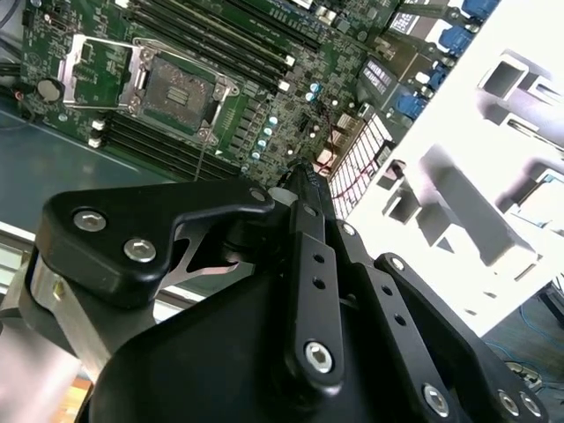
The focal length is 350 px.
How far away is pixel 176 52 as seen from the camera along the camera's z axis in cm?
31.2

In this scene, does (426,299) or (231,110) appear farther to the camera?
(231,110)

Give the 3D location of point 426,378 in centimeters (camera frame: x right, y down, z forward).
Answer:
(3.0, 3.5, 7.1)

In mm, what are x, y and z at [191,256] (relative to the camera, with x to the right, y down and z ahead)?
(-26, 14, 102)

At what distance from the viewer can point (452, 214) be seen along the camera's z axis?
15.24 inches

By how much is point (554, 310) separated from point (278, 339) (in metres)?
1.34

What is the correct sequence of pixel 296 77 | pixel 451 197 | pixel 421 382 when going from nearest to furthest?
pixel 421 382 < pixel 296 77 < pixel 451 197

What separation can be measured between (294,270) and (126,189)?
0.05 metres

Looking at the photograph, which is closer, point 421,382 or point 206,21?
point 421,382

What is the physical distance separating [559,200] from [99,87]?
491 mm

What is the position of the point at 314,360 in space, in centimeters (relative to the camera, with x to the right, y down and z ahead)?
(0.6, 2.8, 6.4)

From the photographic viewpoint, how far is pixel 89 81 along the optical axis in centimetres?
33.1

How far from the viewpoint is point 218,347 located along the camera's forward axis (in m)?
0.07

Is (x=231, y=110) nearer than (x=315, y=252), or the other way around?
(x=315, y=252)

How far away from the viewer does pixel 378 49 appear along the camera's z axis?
0.806 feet

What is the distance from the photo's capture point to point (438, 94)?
0.18 m

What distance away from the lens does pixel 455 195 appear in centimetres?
35.7

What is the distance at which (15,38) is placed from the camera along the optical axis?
325 millimetres

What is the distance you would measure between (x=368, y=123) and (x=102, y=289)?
10.63 inches

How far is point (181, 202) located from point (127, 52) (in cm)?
28.5

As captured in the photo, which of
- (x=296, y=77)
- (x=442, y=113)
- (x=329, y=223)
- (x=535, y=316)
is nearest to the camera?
(x=329, y=223)

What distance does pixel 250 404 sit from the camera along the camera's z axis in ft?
0.19

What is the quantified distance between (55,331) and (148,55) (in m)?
0.29
